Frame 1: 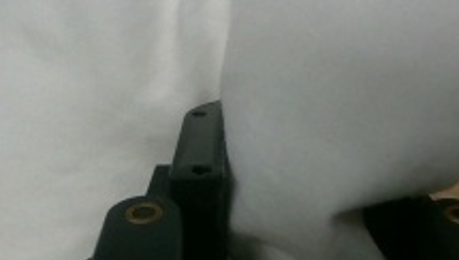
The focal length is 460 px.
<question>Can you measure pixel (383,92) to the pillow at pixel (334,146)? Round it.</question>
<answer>0.01 m</answer>
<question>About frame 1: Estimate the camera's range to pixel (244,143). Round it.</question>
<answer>0.08 m</answer>
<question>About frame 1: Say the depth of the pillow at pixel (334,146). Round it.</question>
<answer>0.07 m</answer>
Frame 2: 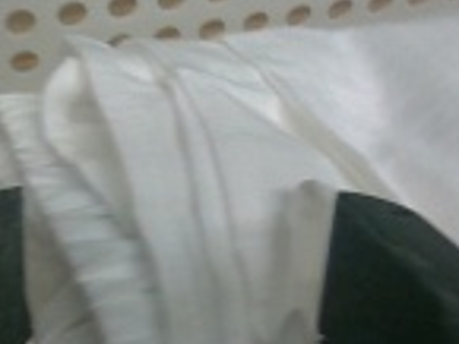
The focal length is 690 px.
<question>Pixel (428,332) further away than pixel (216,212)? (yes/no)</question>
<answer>no</answer>
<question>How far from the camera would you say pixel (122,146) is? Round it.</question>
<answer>0.14 m</answer>
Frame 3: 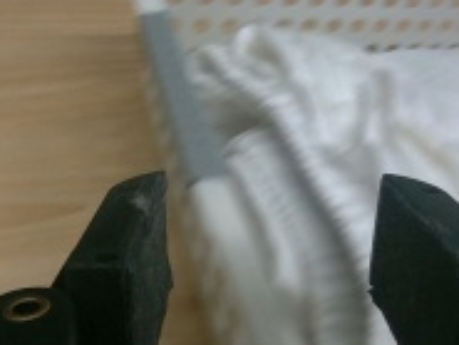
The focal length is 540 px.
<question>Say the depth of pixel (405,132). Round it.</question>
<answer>0.19 m</answer>
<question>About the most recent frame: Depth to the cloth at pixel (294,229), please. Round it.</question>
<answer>0.16 m</answer>
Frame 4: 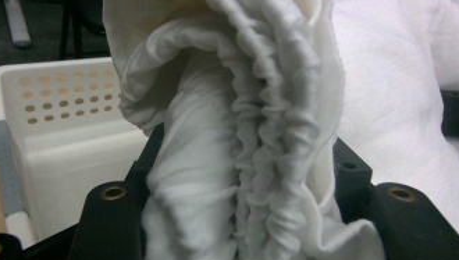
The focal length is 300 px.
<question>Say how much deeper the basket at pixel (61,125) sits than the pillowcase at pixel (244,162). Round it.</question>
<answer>0.23 m</answer>
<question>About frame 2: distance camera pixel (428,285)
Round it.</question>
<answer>0.08 m</answer>
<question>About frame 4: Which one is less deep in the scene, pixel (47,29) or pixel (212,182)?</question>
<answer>pixel (212,182)</answer>
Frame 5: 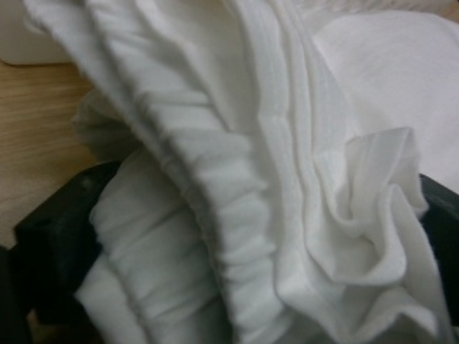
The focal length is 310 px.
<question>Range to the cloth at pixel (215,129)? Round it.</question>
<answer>0.06 m</answer>
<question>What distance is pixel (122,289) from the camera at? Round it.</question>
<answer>0.06 m</answer>
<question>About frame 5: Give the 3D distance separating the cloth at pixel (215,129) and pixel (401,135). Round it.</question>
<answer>0.05 m</answer>
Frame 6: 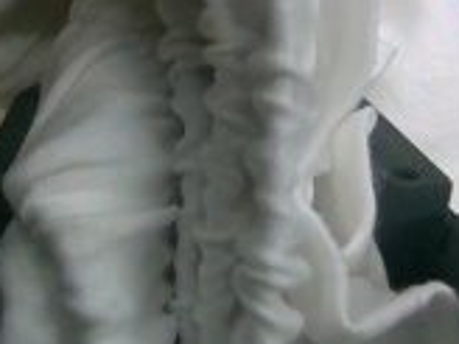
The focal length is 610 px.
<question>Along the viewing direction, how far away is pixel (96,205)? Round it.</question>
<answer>0.07 m</answer>
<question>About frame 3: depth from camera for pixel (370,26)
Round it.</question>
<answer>0.30 m</answer>
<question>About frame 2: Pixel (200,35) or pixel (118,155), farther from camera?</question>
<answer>pixel (200,35)</answer>
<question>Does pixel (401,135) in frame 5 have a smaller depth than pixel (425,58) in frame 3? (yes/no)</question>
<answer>yes</answer>
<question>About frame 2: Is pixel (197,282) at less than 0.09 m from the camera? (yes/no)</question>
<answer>no</answer>
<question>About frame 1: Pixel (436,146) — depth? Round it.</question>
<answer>0.07 m</answer>
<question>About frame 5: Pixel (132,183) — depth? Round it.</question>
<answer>0.07 m</answer>
